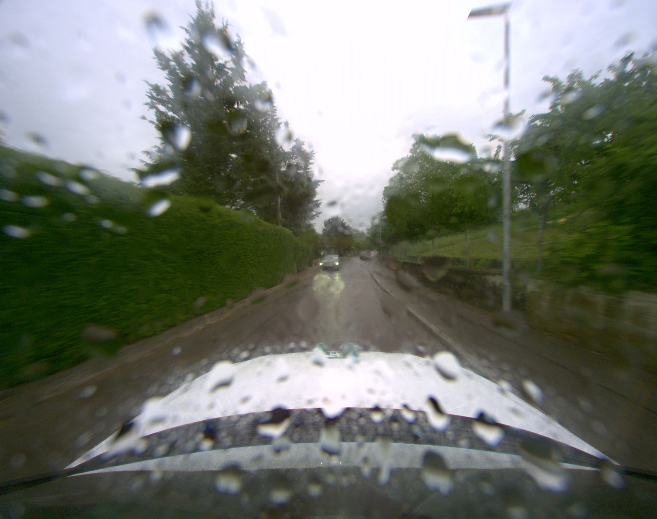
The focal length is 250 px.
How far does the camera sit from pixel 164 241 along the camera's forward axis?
4280mm

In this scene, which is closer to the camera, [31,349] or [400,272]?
[31,349]

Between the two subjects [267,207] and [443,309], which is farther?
[267,207]

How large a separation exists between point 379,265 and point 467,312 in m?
20.9

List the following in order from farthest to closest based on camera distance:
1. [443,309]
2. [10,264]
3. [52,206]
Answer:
[443,309] > [52,206] > [10,264]

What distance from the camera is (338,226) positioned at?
45.1 metres

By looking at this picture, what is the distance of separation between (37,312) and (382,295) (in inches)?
343

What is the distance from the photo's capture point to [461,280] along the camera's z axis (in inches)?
285

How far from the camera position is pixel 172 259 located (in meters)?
4.55

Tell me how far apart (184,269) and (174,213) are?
1.12 meters

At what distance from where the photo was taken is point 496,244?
380 inches

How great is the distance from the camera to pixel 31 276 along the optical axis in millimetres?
2659

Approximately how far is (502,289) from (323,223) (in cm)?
4134

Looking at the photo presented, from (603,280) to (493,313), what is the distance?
2361mm

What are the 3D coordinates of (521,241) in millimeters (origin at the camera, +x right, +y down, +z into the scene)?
(6468, -559, 8429)

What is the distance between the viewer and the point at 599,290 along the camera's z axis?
11.0ft

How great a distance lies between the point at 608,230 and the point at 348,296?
23.4ft

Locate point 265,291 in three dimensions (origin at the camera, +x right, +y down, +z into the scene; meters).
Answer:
(-2.65, 1.27, 9.61)

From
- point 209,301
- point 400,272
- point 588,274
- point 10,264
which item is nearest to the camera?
point 10,264

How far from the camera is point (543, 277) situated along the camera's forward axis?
4.37m

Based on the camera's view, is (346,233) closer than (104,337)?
No

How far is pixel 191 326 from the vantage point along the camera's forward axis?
5.07 metres

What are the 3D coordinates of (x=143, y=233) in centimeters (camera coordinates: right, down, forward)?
(-301, -39, 389)
